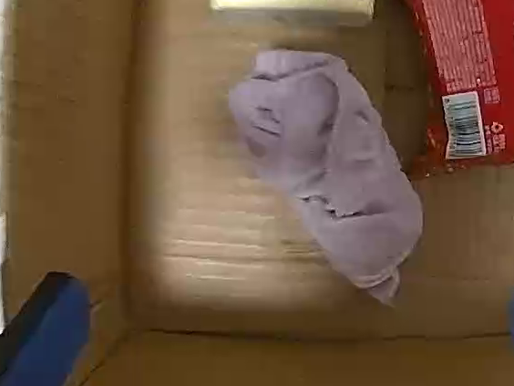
Please estimate the real-world length of the lilac cloth at (312,132), taking its longest visible dimension. Report lengths in centimetres. Tell me briefly.
Answer: About 10.9 cm, I think.
